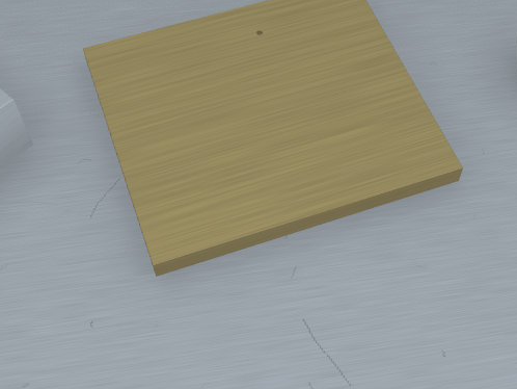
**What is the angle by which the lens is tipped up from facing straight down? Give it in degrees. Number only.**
33

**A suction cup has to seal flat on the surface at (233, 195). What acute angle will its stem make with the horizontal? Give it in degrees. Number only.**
90

